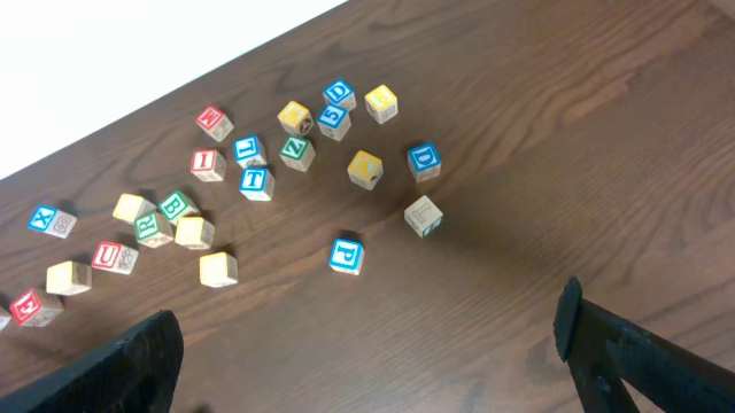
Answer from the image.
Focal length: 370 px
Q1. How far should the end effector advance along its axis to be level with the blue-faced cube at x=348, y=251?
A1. 26.6 cm

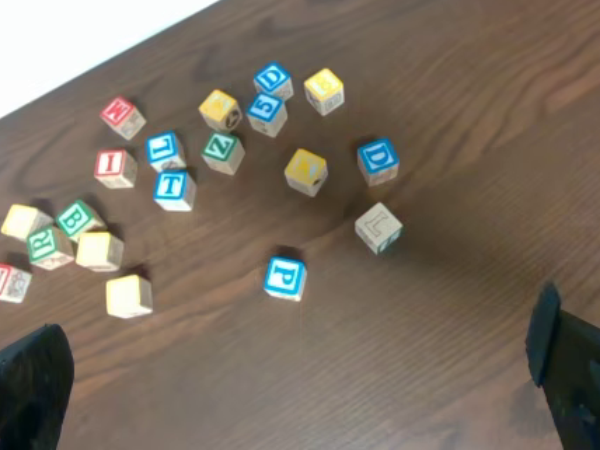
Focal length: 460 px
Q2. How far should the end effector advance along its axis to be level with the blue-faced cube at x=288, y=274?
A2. 25.7 cm

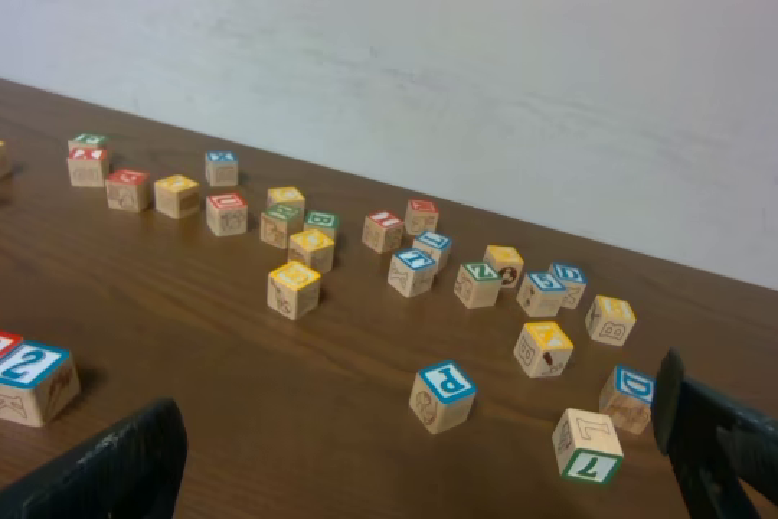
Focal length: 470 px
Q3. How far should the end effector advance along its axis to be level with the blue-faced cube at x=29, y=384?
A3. 11.6 cm

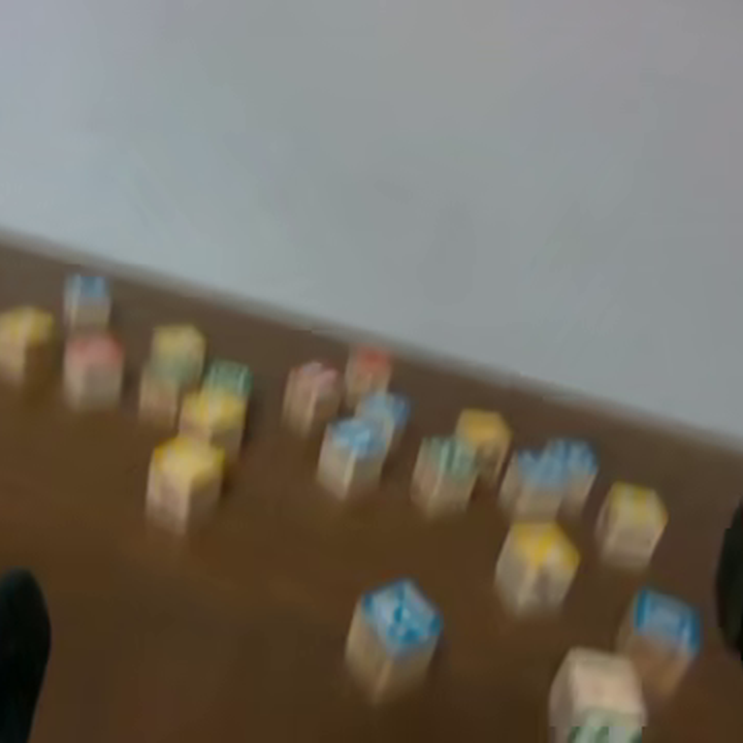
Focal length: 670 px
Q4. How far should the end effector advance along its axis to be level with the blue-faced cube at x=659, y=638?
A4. 17.0 cm

